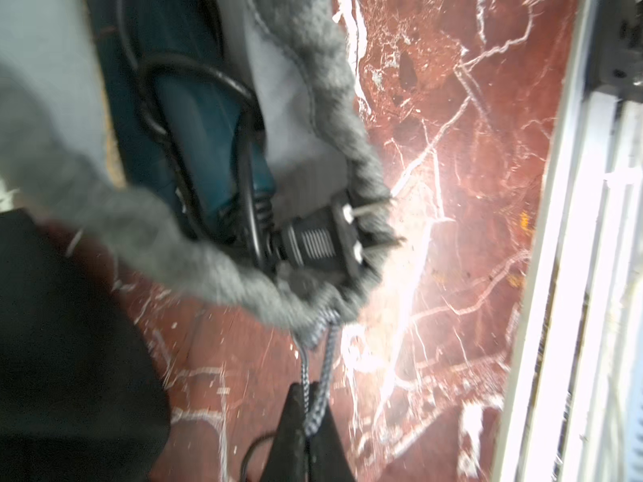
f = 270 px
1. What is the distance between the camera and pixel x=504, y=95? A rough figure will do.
about 23 cm
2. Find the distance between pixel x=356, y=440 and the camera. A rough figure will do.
about 21 cm
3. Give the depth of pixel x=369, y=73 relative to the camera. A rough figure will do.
about 22 cm
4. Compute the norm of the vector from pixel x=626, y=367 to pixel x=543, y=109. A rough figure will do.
about 21 cm
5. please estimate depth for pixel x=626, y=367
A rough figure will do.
about 24 cm
